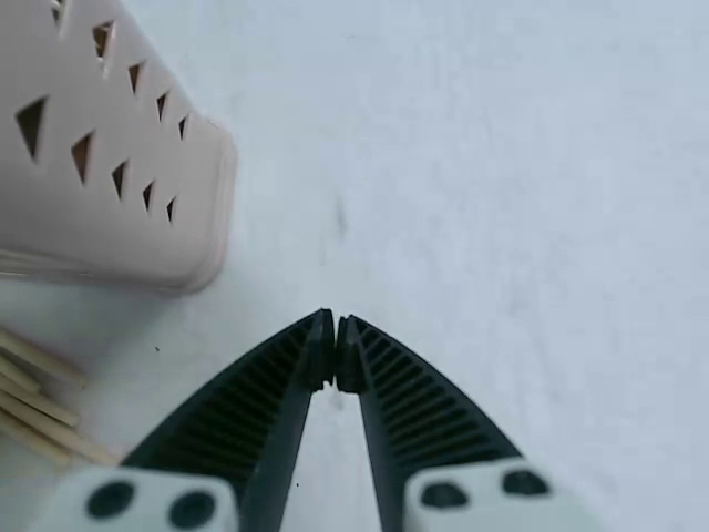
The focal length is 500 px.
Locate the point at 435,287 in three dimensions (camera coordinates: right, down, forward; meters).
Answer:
(0.029, 0.009, 0.205)

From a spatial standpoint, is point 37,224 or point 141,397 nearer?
point 37,224

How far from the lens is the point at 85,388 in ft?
0.665

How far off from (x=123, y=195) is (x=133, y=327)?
0.298 feet

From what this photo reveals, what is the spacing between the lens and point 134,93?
132 millimetres

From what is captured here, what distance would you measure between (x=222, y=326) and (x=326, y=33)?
13.7 cm

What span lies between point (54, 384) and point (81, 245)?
109 millimetres

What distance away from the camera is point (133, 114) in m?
0.132

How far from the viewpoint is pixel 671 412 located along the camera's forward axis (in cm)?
19.3

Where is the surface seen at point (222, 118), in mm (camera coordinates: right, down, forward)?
(-63, -65, 221)

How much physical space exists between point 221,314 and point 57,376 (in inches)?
2.76

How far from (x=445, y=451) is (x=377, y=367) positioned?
31mm

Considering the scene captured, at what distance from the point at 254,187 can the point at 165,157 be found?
0.200ft

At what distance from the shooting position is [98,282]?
0.210 metres

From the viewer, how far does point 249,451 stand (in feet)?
0.285

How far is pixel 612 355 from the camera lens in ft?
0.649

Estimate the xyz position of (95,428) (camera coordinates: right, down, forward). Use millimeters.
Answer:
(-107, 64, 200)

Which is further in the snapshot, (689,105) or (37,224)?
(689,105)

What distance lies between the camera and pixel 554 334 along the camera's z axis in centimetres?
20.0

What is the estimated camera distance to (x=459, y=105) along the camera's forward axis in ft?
0.712
